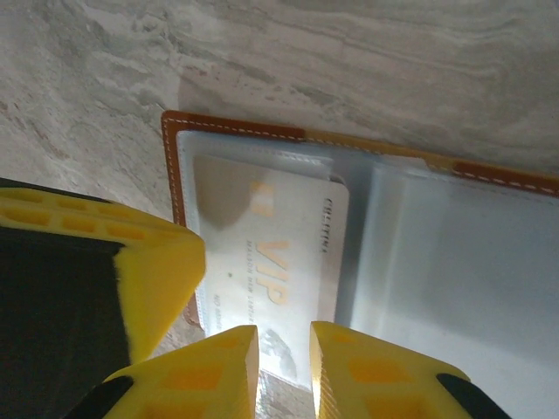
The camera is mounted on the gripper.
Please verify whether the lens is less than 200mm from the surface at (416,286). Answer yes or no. yes
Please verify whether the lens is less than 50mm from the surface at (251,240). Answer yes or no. no
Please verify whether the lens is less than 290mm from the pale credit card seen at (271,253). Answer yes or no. yes
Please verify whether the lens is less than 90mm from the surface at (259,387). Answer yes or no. no
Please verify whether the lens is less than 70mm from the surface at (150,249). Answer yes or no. no
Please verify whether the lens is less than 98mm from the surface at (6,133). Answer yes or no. no
